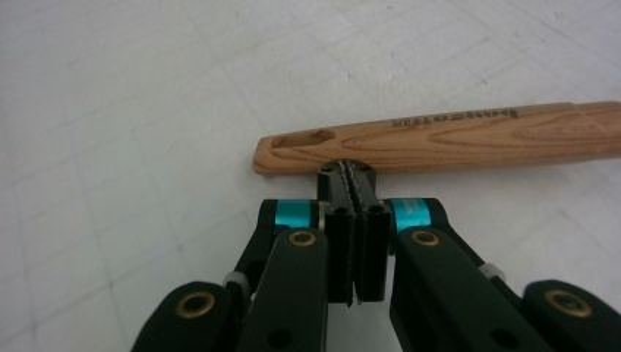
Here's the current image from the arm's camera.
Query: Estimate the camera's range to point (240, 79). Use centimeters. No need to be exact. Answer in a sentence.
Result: The depth of point (240, 79) is 15 centimeters.
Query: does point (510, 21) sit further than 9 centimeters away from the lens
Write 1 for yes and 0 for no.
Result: 1
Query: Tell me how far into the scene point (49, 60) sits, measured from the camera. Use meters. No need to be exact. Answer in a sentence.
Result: The range from the camera to point (49, 60) is 0.16 meters.
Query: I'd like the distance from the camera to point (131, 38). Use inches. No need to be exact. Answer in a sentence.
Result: Relative to the camera, point (131, 38) sits at a depth of 7 inches.
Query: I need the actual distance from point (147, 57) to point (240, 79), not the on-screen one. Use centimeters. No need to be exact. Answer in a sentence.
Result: As the crow flies, point (147, 57) to point (240, 79) is 5 centimeters.
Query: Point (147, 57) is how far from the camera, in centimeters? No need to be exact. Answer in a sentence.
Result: Measured from the camera, point (147, 57) is 16 centimeters away.
